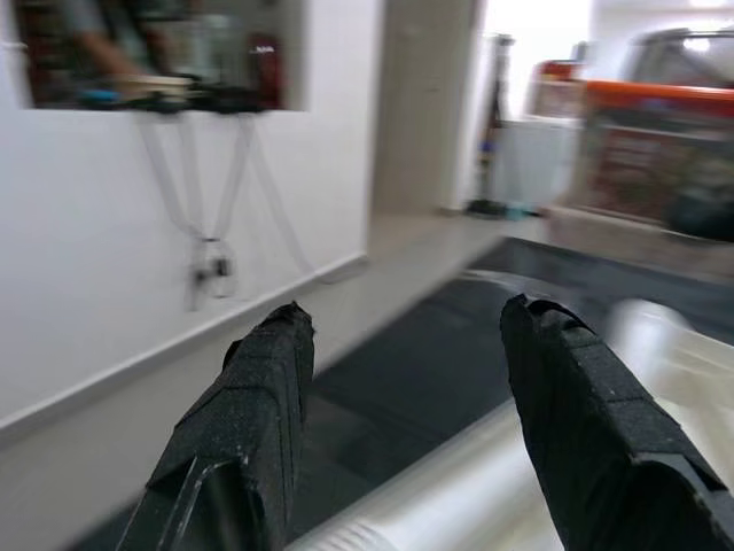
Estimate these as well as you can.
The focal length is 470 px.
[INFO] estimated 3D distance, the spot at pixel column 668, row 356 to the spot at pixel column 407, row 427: 23.3 cm.
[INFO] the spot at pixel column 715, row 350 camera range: 40.1 cm.
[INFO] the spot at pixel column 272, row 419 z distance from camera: 6.9 cm.
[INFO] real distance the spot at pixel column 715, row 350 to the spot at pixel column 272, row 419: 45.6 cm.
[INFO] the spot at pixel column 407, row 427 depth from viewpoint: 35.9 cm.
